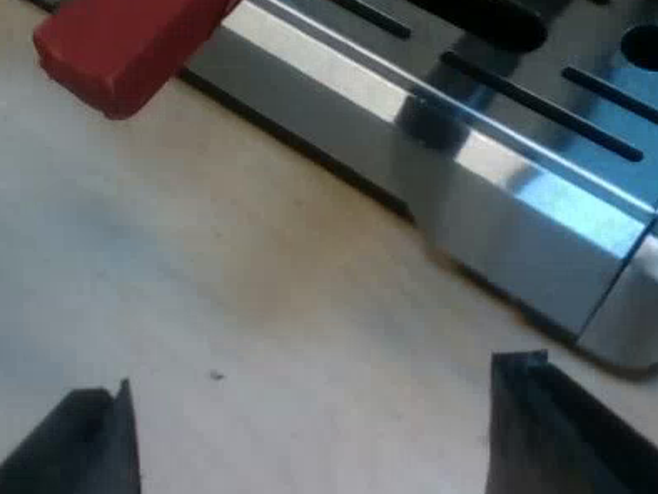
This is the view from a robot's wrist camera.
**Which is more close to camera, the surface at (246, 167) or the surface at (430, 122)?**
The surface at (430, 122).

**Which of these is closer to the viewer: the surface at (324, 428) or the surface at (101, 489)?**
The surface at (101, 489).

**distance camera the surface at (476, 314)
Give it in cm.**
33 cm.

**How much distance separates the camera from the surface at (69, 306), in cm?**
34 cm.

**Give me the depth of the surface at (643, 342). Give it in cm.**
30 cm.

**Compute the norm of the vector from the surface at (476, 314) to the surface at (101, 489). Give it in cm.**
24 cm.

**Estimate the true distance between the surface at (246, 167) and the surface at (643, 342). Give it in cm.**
15 cm.

